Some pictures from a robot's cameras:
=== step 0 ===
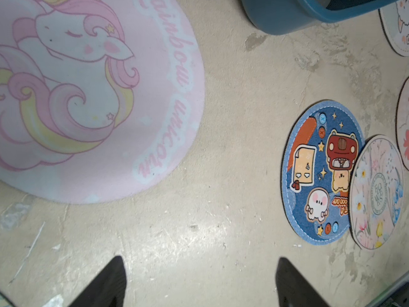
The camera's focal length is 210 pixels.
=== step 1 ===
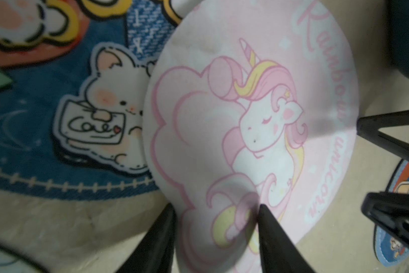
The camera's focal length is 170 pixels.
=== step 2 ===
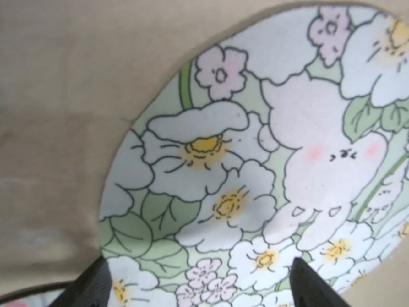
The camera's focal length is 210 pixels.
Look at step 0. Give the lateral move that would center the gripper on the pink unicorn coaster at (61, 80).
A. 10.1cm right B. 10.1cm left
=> B. 10.1cm left
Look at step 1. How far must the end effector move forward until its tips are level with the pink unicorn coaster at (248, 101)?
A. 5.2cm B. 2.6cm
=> B. 2.6cm
